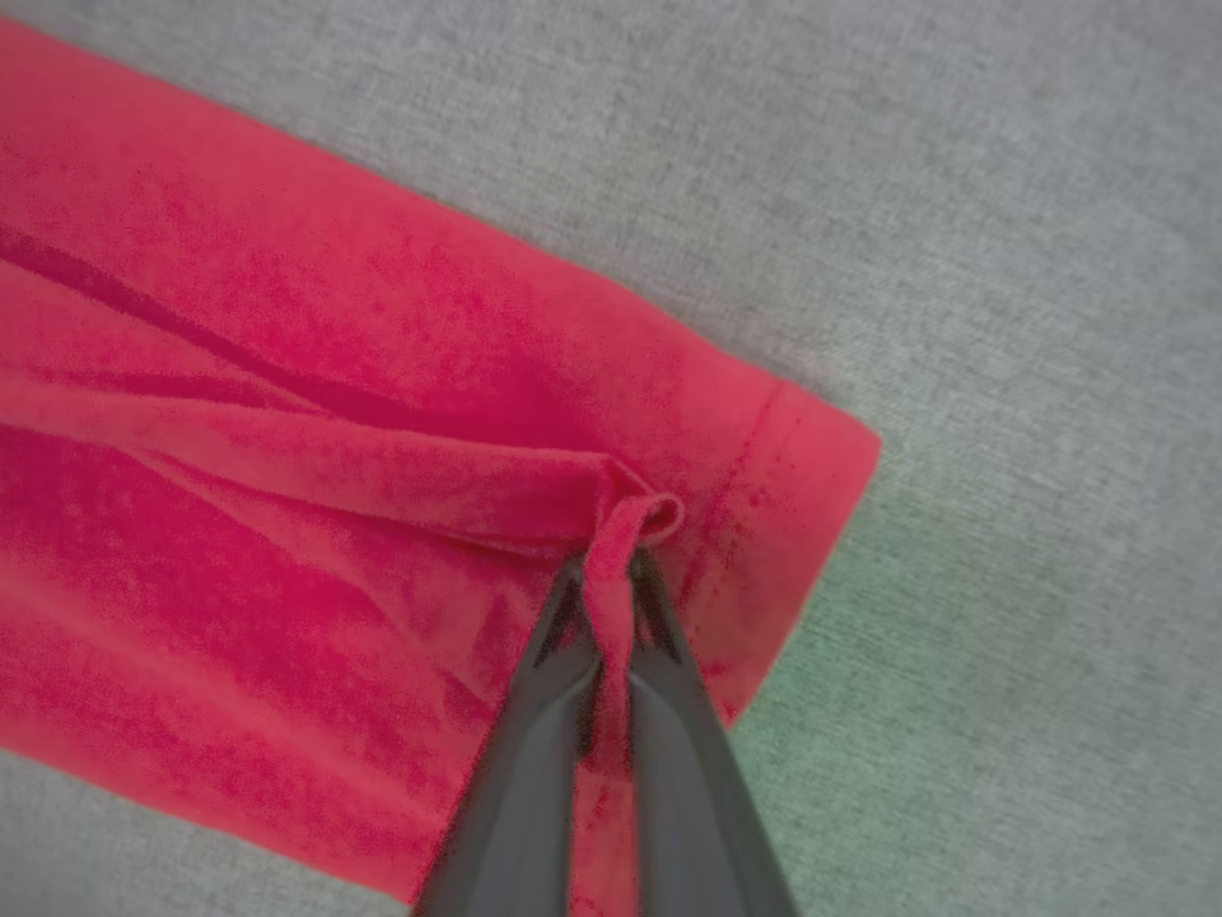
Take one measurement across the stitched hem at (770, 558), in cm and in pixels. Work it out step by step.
Actual size ≈ 2.2 cm
Edge pixels: (705, 524), (815, 581)
Size in pixels = √((815 - 705)² + (581 - 524)²) = 124 px
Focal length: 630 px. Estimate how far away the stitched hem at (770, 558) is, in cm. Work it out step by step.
Depth = focal length × actual size / size in pixels = 630 × 2.2 / 124 = 11.2 cm
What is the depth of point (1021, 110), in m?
0.112
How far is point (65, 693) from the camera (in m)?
0.116
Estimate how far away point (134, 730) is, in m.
0.116
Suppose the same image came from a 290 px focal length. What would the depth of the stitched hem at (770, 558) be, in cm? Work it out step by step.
Depth = focal length × actual size / size in pixels = 290 × 2.2 / 124 = 5.1 cm
